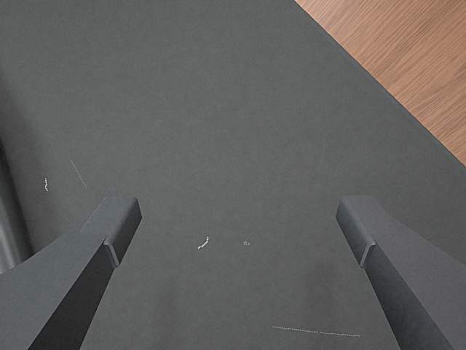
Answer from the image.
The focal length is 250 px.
Along the gripper's pointing direction, the surface at (52, 184) lies ahead of the fingertips by 5.4 centimeters.
Distance from the claw tips to the surface at (165, 75) is estimated at 6.8 centimeters.
Getting the TCP in line with the surface at (318, 311) takes 4.2 centimeters right and 7.4 centimeters down.
In the left-right direction, the surface at (52, 184) is displaced from the claw by 10.5 centimeters left.
The axial distance from the jaws to the surface at (318, 311) is 0.9 centimeters.
